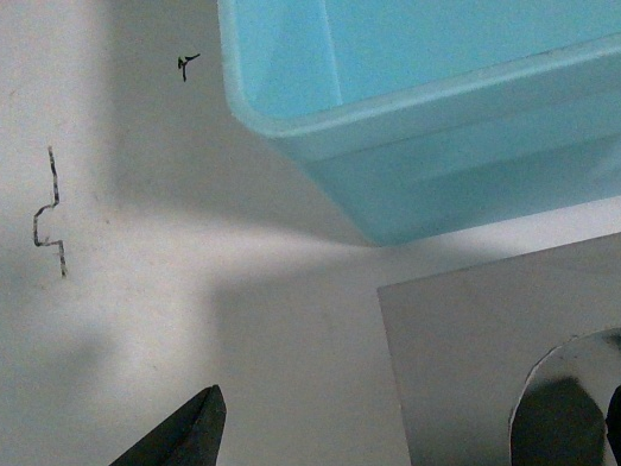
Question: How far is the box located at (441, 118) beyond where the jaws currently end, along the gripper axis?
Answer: 0.025 m.

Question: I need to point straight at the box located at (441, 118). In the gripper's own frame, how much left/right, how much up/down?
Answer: Right by 0.007 m, up by 0.052 m.

